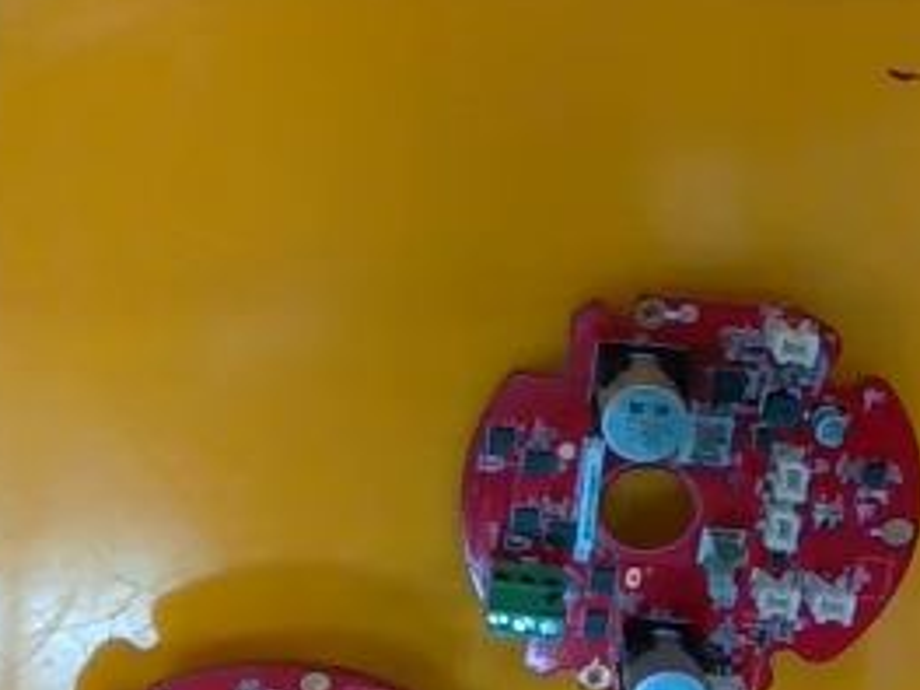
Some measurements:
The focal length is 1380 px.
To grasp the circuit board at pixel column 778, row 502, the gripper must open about 90 millimeters.
